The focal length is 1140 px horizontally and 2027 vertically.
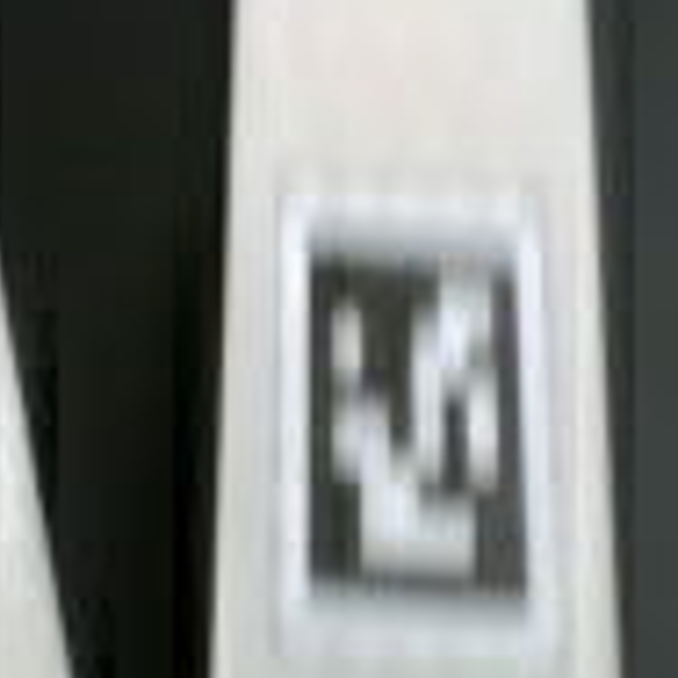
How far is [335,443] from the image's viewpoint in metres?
0.10

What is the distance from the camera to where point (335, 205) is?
0.11 meters

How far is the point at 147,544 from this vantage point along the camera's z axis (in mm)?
133

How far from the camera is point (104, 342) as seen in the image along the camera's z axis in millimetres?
139

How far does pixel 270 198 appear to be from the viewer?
0.11m

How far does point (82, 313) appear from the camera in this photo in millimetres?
140

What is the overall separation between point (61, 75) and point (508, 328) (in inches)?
2.76

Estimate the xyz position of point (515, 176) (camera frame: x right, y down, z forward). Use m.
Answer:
(0.017, -0.009, 0.110)

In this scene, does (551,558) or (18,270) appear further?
(18,270)

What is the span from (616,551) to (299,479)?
54 mm

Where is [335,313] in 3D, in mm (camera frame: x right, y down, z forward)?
(0, -1, 104)

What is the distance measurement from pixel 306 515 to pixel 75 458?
4.6 centimetres

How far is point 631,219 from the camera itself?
0.15 meters

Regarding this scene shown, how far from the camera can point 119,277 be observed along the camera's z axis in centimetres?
14.2

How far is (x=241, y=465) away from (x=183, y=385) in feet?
0.13

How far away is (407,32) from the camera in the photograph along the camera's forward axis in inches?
4.47

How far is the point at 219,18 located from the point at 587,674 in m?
0.08

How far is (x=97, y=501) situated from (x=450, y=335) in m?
0.05

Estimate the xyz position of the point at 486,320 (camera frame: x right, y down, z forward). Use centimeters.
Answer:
(1.4, -0.1, 10.5)
